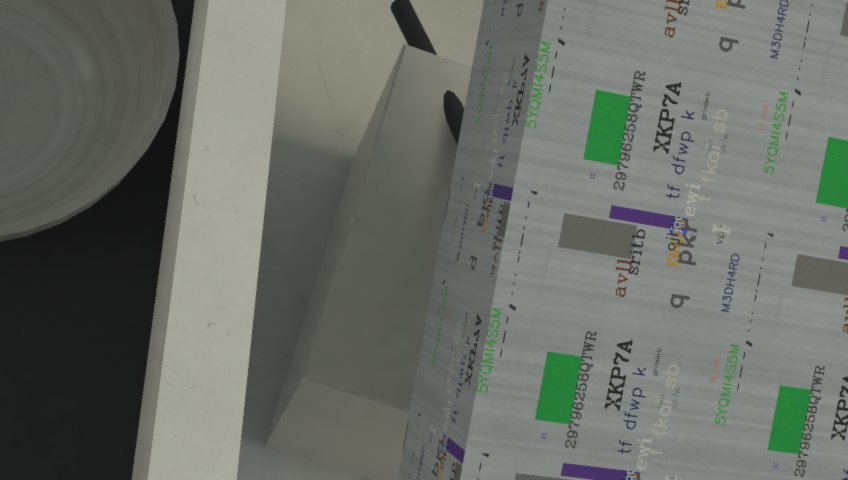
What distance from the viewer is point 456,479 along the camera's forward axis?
0.893 feet

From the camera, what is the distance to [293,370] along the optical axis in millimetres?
420

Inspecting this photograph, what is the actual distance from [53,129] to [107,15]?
0.04 meters

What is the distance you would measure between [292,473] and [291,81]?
0.440ft

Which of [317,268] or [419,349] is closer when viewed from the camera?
[419,349]

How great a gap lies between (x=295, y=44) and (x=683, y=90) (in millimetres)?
239

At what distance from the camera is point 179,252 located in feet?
0.74

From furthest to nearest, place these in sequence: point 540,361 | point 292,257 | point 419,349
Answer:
point 292,257 > point 419,349 > point 540,361

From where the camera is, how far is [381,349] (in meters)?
0.37

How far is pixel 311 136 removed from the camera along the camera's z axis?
0.48m

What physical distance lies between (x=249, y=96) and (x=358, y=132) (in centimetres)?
24.6

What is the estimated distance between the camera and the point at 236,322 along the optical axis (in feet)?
0.74

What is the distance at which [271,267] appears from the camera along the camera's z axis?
46.0cm

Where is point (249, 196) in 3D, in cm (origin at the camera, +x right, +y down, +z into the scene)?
(-2.8, -0.7, 23.3)

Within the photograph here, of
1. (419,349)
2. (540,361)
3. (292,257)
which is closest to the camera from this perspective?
(540,361)

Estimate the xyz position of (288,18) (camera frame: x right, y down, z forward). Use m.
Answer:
(-0.047, -0.076, 0.494)

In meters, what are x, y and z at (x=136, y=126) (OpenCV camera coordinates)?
(-0.089, -0.035, 0.441)

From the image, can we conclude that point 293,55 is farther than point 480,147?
Yes

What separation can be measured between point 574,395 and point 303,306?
19.5 centimetres

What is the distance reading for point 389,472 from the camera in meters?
0.43

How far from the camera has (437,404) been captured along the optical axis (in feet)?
0.95

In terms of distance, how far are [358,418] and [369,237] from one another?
0.05 m

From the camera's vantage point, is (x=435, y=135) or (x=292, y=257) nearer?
(x=435, y=135)
